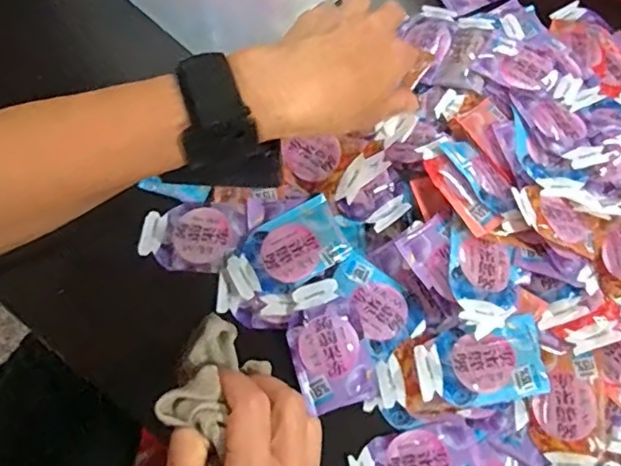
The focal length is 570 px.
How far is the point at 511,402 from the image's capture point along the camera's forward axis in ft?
1.134

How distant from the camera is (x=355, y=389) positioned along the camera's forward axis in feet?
1.173

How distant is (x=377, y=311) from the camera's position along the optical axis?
36.3 centimetres

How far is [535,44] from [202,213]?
285 mm

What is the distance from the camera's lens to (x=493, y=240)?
14.17 inches

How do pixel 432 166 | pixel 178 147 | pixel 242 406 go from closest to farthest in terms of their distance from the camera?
1. pixel 178 147
2. pixel 242 406
3. pixel 432 166

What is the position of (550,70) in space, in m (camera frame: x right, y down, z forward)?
(0.180, -0.122, 0.413)

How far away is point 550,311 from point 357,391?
0.435ft

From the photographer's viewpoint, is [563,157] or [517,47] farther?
[517,47]

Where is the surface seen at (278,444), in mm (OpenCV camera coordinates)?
(-17, 113, 311)

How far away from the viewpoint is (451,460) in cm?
34.3

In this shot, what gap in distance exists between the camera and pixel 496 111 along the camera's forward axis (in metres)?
0.401

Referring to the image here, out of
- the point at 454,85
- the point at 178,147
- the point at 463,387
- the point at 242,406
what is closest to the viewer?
the point at 178,147

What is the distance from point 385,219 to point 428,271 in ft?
0.161

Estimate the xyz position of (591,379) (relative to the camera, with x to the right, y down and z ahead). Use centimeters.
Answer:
(17.3, 9.0, 34.3)

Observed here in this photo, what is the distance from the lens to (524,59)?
0.418 meters

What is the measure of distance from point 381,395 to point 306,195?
0.139 m

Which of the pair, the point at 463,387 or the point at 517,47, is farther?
the point at 517,47

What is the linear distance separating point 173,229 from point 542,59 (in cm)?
29.9

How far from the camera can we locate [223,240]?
384 millimetres

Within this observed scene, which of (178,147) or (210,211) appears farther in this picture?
(210,211)

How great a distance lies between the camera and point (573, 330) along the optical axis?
34.9cm

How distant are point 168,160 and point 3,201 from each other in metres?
0.075
